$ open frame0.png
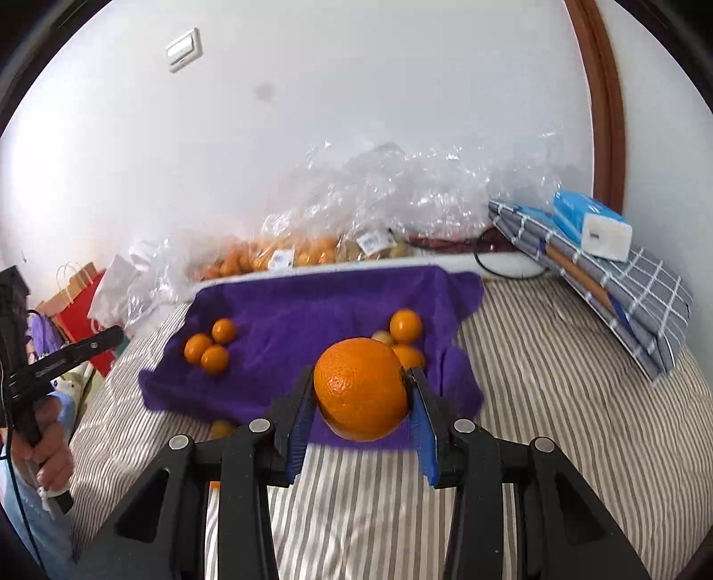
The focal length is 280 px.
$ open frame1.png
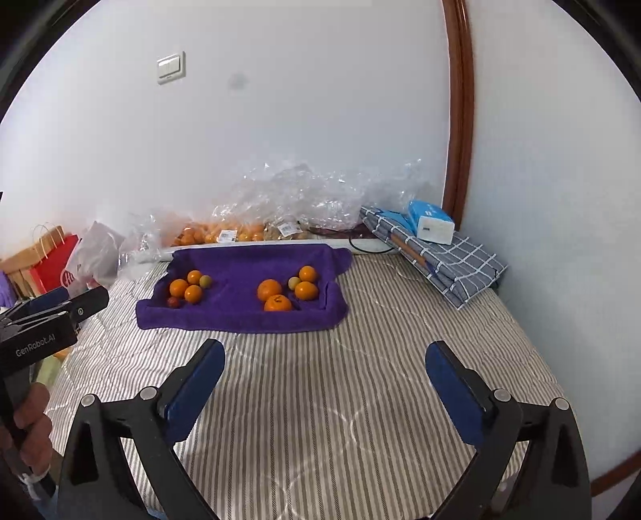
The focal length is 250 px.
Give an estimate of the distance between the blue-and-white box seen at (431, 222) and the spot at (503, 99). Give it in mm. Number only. 387
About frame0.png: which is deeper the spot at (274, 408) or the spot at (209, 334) spot at (209, 334)
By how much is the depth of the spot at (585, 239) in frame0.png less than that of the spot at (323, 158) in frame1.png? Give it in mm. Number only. 348
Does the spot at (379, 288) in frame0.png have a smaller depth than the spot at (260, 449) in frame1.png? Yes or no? No.
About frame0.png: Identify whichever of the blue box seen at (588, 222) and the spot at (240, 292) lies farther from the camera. spot at (240, 292)
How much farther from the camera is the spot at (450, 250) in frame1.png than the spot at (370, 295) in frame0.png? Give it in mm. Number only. 173
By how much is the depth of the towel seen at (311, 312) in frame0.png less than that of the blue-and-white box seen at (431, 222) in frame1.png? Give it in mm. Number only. 158
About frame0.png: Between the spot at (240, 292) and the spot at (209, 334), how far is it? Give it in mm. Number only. 80
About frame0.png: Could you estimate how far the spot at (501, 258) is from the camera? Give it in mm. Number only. 320
